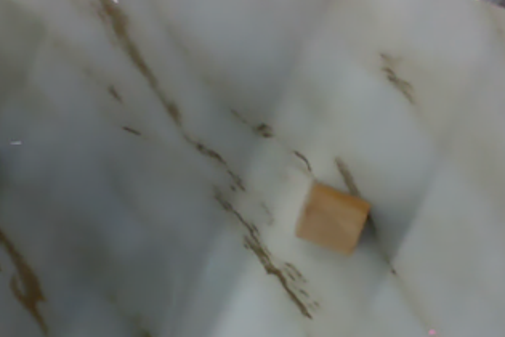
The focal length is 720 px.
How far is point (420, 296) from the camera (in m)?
0.403
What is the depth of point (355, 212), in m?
0.378
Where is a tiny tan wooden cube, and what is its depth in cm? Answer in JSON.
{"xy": [334, 217], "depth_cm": 38.0}
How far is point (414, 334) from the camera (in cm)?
40.5
